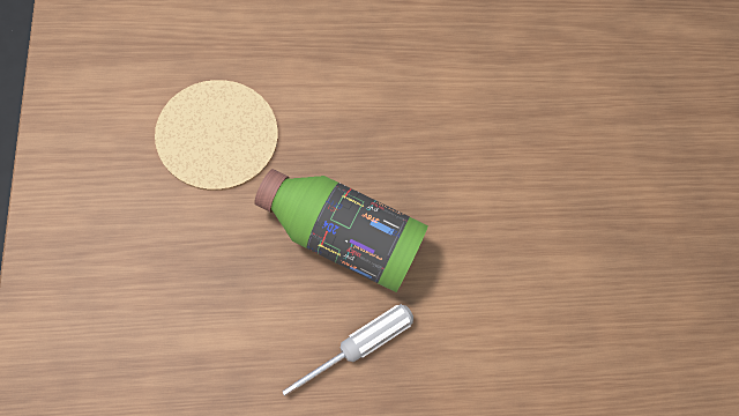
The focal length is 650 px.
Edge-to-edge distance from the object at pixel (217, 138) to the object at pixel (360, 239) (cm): 2.0
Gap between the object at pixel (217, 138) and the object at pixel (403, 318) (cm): 14.5
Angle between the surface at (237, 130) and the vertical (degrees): 90
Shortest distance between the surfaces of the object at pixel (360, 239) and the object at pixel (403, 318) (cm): 1.0
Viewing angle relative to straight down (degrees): 20
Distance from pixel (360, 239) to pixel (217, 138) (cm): 15.5
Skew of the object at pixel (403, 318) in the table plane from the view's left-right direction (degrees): 33
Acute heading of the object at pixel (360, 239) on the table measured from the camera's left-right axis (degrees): 26
